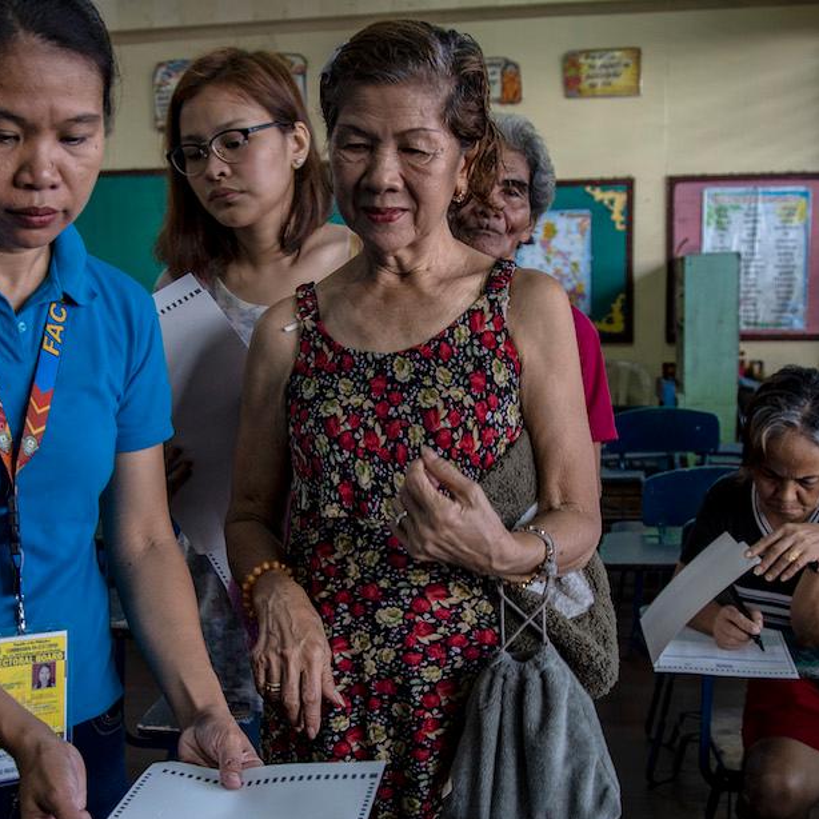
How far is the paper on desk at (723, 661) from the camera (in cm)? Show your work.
Edge pixels: (652, 662), (796, 666)
Real size ≈ 29.3 cm
Size in pixels = √((796 - 652)² + (666 - 662)²) = 144 px
Focal length ≈ 1180 px
Distance from the camera = focal length × real size / size in pixels = 1180 × 29.3 / 144 = 240.1 cm
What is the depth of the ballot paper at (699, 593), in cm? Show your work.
Edge pixels: (645, 643), (745, 544)
Real size ≈ 27.3 cm
Size in pixels = √((745 - 645)² + (643 - 544)²) = 141 px
Distance from the camera = focal length × real size / size in pixels = 1180 × 27.3 / 141 = 228.5 cm
